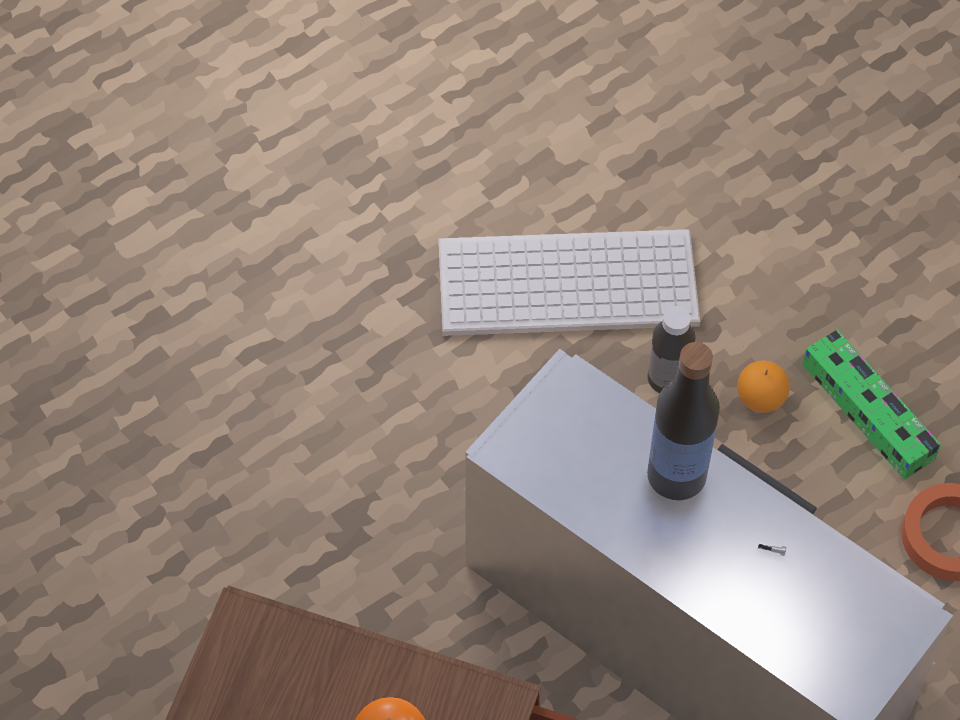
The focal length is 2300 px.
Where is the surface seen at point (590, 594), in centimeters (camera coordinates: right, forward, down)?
(11.3, 236.1, 24.0)

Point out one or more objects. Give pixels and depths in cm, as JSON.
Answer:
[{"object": "keyboard", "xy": [565, 281], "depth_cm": 270.9}]

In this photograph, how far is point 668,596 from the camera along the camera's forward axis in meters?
2.24

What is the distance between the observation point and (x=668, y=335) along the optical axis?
8.397 ft

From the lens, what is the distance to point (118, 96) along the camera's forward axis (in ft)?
9.40

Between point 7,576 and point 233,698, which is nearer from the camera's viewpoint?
point 233,698

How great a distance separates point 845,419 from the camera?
263.5 centimetres

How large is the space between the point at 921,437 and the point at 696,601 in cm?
46.8

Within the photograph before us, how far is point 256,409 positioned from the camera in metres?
2.64

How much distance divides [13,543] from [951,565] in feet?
3.39

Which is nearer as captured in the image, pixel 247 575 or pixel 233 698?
pixel 233 698

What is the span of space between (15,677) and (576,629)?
60.4 cm

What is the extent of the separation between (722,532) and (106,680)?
690 millimetres

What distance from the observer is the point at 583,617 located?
7.936 ft

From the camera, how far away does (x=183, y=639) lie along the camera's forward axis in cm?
249.3

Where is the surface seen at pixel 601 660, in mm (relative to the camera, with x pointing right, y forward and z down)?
(130, 2472, 323)

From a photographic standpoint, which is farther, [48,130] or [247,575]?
[48,130]

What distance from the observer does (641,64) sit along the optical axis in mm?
2895
